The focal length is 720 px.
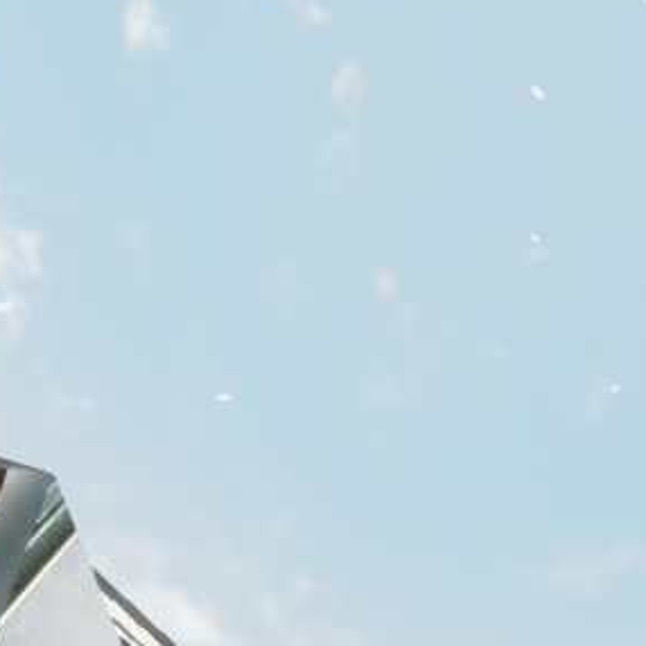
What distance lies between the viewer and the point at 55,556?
1.99m

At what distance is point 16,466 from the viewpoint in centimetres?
199

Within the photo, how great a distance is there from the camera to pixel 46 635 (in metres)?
1.98

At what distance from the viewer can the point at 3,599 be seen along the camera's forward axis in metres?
1.82

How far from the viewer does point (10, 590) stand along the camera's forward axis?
183 centimetres
